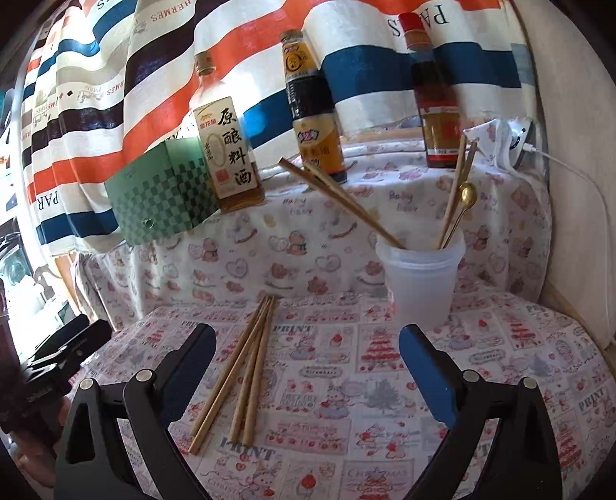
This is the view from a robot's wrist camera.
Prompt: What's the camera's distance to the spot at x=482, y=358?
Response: The range from the camera to the spot at x=482, y=358 is 17.1 cm.

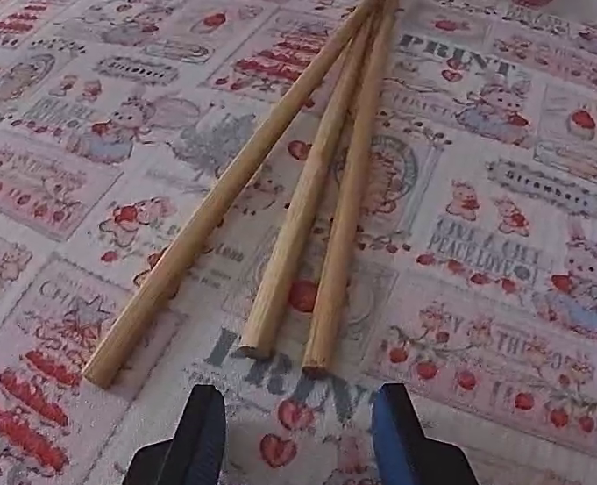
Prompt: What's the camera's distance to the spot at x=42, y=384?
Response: The range from the camera to the spot at x=42, y=384 is 13.3 cm.

